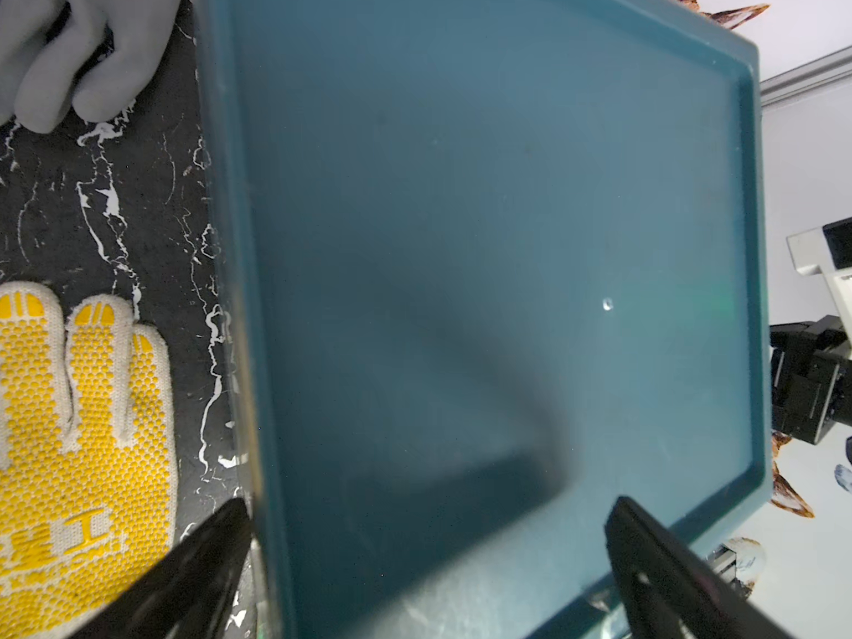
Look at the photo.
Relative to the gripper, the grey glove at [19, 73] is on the left.
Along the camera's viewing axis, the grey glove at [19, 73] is 19.1 centimeters out.
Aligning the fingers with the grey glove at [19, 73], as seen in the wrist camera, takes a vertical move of 10.3 centimeters up.
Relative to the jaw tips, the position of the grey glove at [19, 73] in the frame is higher.
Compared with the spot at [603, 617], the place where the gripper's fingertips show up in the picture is higher.
